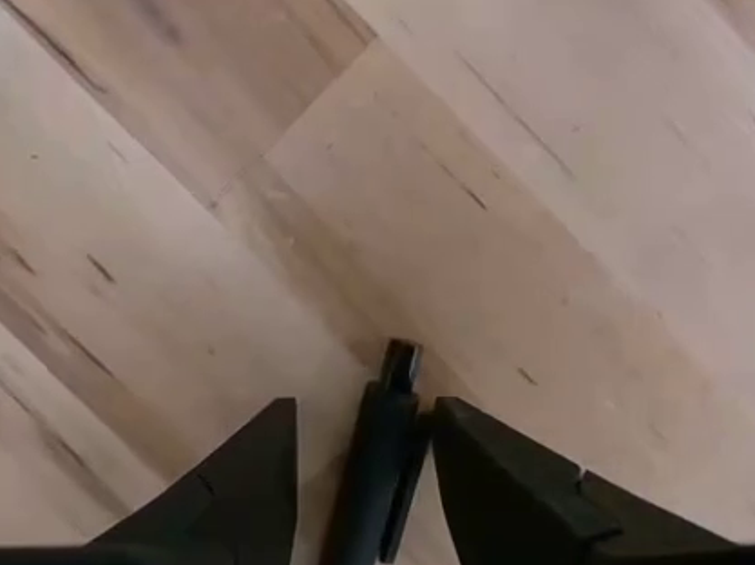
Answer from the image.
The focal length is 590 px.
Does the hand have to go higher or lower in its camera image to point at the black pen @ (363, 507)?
Down.
